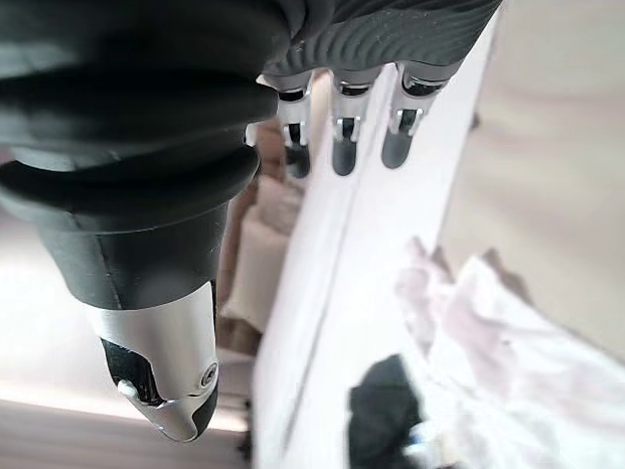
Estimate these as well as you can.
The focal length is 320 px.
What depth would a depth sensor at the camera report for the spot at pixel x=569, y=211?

About 0.317 metres

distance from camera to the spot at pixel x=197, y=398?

About 0.086 metres

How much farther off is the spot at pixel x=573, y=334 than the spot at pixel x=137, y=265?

About 0.220 metres

